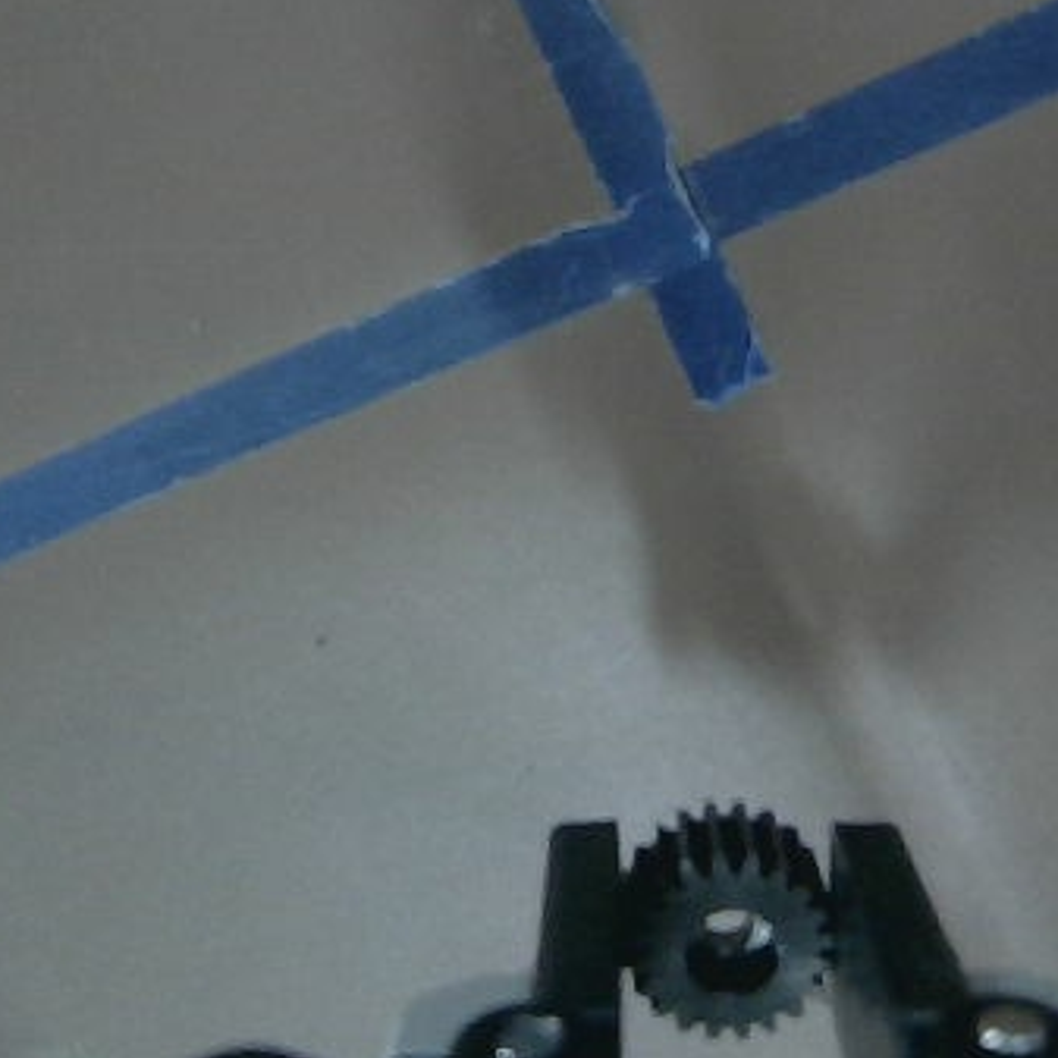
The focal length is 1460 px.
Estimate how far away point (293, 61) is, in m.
0.175
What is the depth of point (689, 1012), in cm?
14.8
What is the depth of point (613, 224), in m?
0.175
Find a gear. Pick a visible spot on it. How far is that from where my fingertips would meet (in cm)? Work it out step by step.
Where the fingertips would meet: at (726, 915), depth ≈ 16.0 cm
Gear: at (726, 905), depth ≈ 14.5 cm
Ahead = object depth − fingertip depth = 14.5 − 16.0 = -1.5 cm
Right of the fingertips ≈ -0.1 cm
Down from the fingertips ≈ -0.6 cm
Total distance = √(ahead² + right² + down²) = √((-1.5)² + (-0.1)² + (-0.6)²) = 1.6 cm
